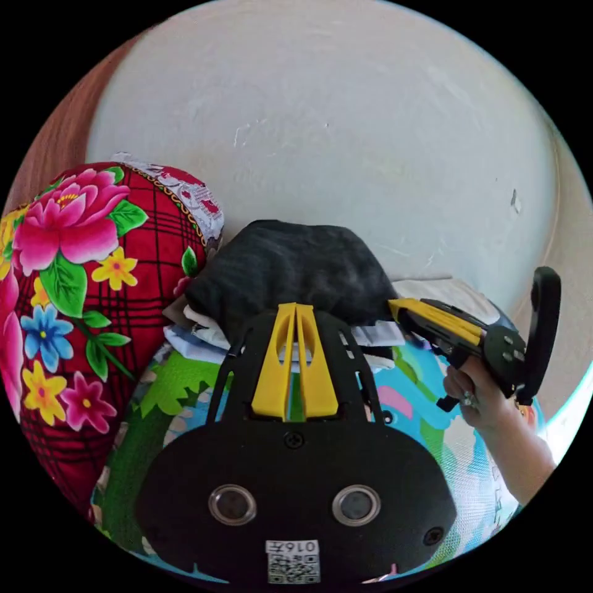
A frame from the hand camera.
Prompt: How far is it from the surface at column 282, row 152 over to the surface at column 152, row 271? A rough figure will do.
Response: 37 cm

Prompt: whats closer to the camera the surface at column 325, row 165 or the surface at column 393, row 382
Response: The surface at column 393, row 382

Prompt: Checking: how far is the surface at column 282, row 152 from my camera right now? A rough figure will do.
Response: 31 cm

